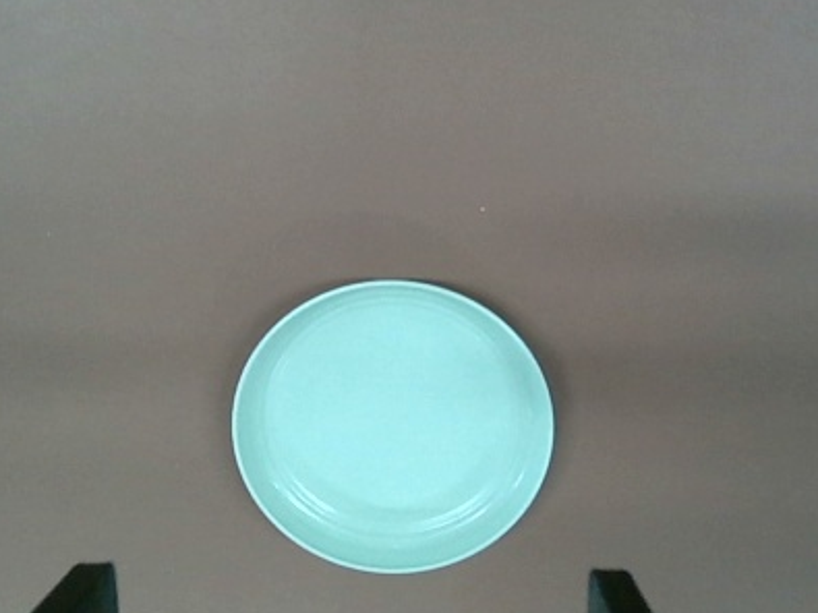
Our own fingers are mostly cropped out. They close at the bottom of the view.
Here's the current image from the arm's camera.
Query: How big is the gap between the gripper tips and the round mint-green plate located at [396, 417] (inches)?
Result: 13.8 inches.
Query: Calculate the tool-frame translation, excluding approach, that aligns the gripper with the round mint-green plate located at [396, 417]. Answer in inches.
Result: Right by 0.1 inches, down by 2.3 inches.
